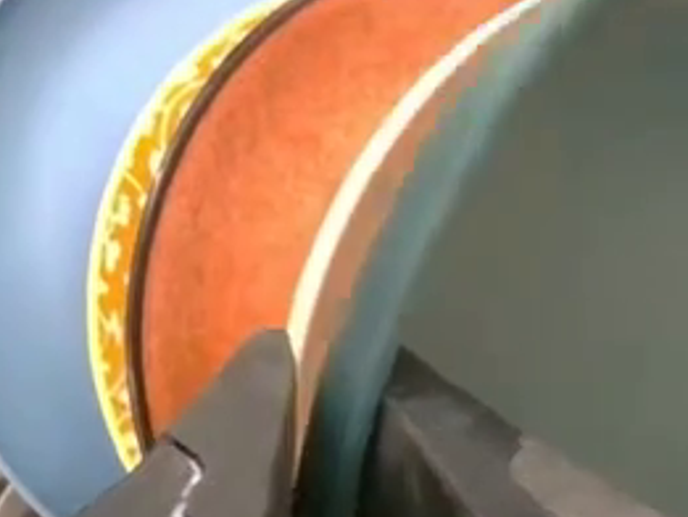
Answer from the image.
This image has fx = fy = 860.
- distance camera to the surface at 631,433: 6 in
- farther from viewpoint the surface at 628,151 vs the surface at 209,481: the surface at 628,151
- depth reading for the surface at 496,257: 5 in
